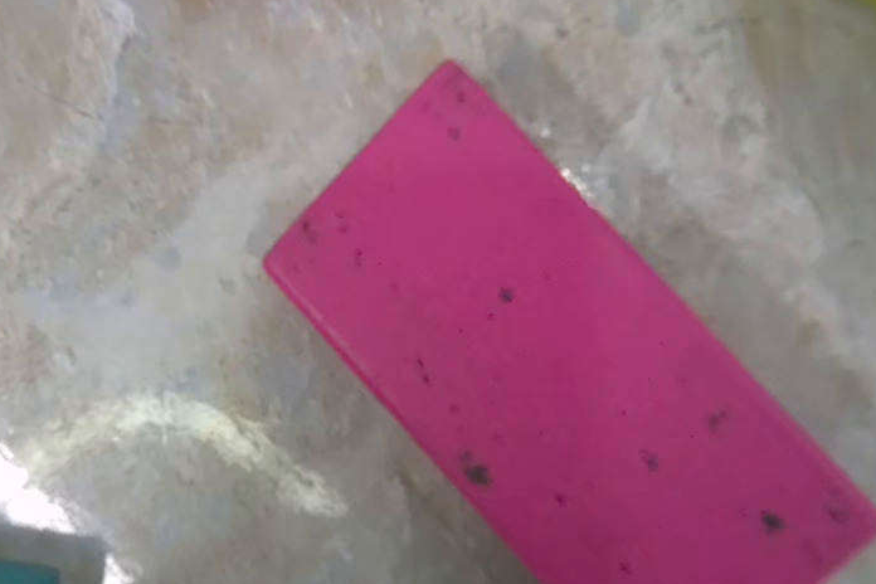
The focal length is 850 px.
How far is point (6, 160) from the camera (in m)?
0.113
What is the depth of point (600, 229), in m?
0.085
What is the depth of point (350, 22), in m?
0.103
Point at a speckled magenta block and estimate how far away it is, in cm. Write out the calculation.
Position in the image: (673, 507)
Opposite edges: (459, 488), (671, 289)
Span in pixels = √((671 − 459)² + (488 − 289)²) = 291 px
Actual span ≈ 2.9 cm
Distance from the camera = focal length × actual span ÷ span in pixels = 850 × 2.9 ÷ 291 = 8.5 cm
